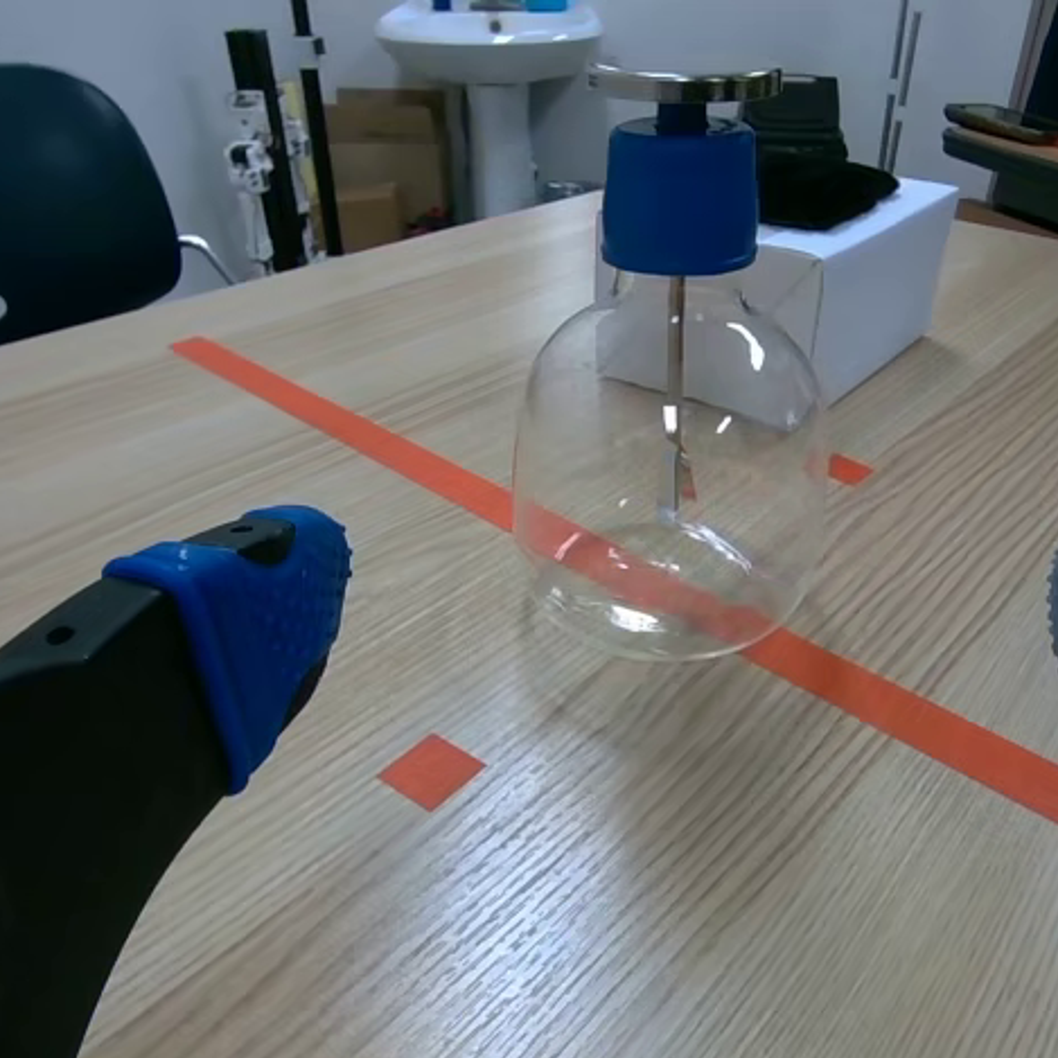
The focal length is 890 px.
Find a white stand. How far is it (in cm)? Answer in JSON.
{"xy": [504, 174], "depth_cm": 231.2}
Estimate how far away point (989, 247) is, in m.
0.636
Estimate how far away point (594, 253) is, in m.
0.607
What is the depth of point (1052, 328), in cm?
50.1
